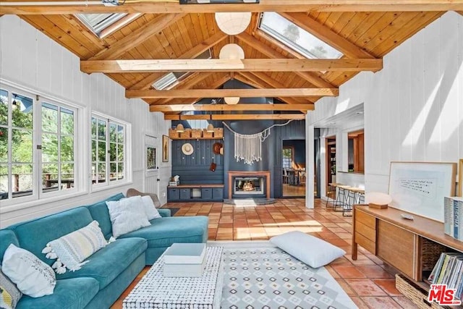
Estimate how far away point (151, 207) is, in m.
3.824
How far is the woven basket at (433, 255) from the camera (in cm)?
226.6
